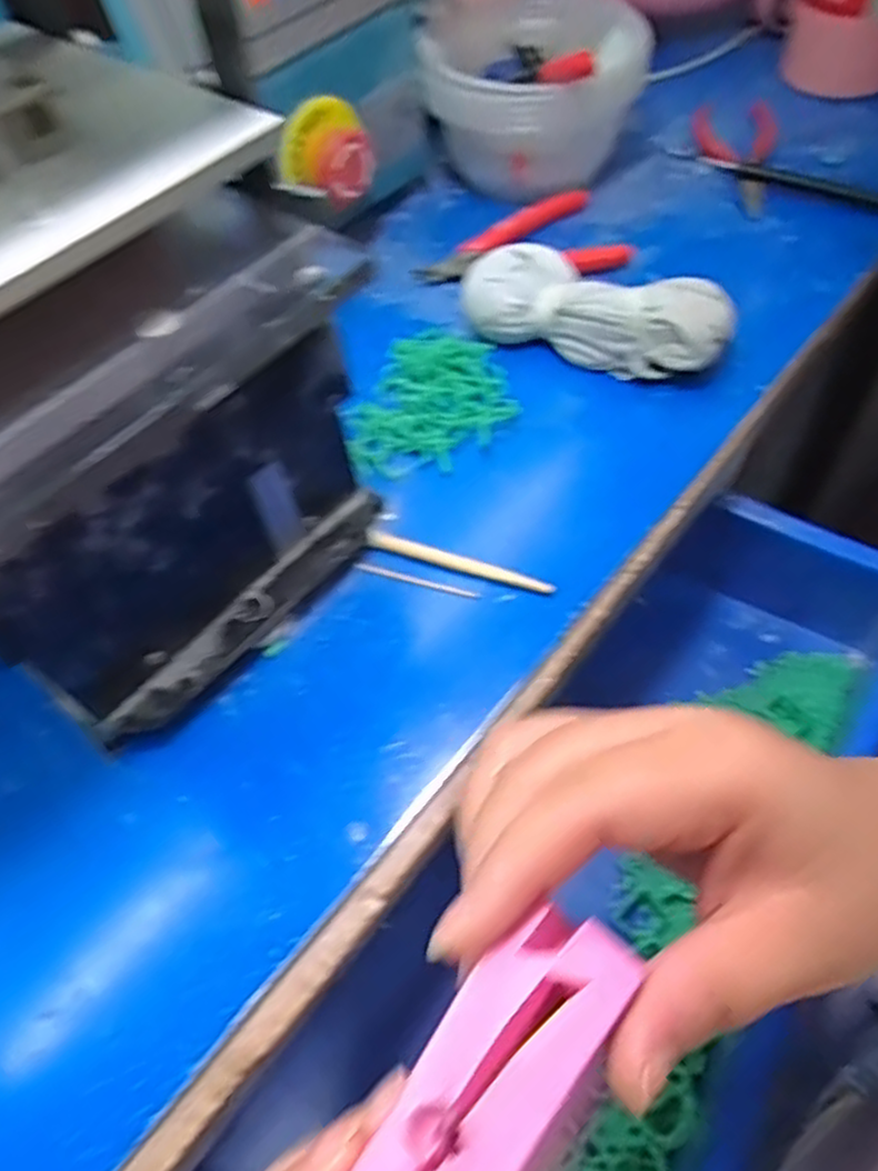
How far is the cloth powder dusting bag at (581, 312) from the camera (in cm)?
39.7
